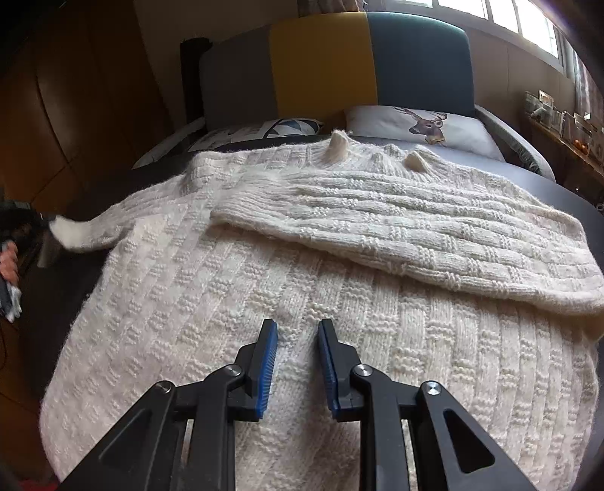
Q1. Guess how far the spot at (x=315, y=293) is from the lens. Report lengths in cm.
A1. around 13.6 cm

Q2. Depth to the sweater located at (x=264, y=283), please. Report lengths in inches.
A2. around 5.8 in

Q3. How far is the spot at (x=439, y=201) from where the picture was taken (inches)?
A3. around 6.8 in

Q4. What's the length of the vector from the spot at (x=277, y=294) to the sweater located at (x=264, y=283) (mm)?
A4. around 13 mm

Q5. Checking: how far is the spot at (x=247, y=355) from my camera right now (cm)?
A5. around 9.0 cm

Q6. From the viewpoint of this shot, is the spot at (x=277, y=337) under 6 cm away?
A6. no

